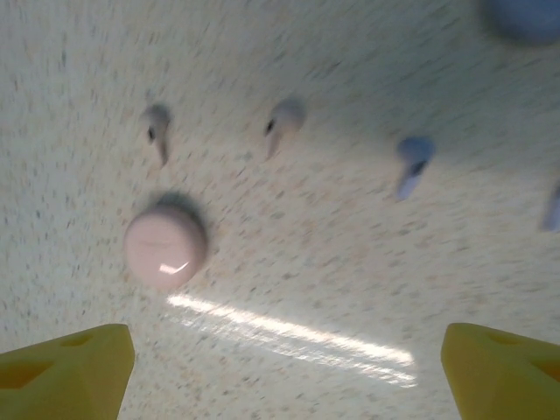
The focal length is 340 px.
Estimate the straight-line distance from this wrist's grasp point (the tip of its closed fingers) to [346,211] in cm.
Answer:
11.2

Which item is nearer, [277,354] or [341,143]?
[341,143]

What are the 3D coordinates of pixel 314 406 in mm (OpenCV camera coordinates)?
(21, 120, 211)

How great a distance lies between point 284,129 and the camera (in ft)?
0.617

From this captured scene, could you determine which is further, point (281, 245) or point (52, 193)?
point (52, 193)

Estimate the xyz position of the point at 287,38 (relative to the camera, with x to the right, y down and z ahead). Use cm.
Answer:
(0.3, -9.7, 18.7)

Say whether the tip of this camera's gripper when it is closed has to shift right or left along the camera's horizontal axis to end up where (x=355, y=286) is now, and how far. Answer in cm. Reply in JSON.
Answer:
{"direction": "right", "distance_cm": 4.1}

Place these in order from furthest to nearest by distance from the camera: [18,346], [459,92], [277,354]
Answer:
[18,346] > [277,354] > [459,92]

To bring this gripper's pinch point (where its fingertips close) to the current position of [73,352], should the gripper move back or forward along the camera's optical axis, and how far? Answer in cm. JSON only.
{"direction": "back", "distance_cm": 2.0}

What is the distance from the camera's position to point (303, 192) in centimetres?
19.6

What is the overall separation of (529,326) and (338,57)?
177mm

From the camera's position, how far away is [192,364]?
0.224 meters

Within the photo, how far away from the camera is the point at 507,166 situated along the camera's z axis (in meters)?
0.174

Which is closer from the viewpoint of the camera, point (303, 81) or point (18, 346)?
point (303, 81)

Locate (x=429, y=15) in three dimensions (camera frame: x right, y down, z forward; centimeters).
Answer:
(7.5, -10.1, 17.2)

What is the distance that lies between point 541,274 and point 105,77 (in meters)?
0.274

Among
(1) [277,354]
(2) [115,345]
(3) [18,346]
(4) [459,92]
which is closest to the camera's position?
(2) [115,345]

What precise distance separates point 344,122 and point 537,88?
95 mm

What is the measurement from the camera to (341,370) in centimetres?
20.5

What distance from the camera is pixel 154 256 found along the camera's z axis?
204mm

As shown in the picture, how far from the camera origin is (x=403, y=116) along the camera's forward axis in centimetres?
18.1

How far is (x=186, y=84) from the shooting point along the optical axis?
20.2 centimetres

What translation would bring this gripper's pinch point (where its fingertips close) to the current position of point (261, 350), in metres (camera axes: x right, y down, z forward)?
(-0.014, 0.051, 0.120)

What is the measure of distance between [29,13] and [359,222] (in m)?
0.244

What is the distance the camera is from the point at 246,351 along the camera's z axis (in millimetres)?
215

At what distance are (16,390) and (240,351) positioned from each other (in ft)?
0.548

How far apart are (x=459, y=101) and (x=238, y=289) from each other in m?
0.162
